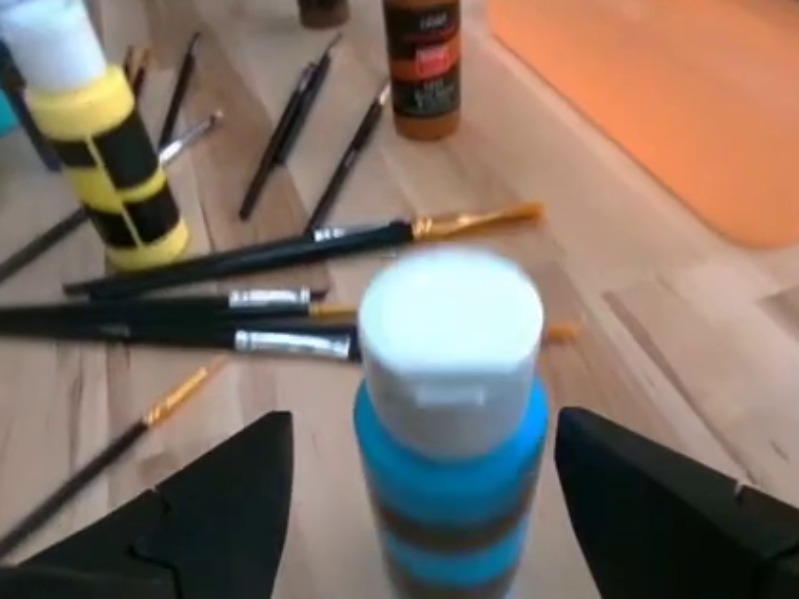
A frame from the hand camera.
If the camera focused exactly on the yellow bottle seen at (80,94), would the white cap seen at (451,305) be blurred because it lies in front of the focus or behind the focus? In front of the focus.
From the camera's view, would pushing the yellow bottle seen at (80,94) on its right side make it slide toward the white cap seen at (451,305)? No.
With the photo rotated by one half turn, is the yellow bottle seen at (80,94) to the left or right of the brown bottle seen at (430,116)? Right.
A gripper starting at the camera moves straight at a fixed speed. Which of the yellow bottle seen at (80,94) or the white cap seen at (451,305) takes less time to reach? The white cap.
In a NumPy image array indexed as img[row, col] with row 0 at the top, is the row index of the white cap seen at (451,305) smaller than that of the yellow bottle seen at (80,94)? No.
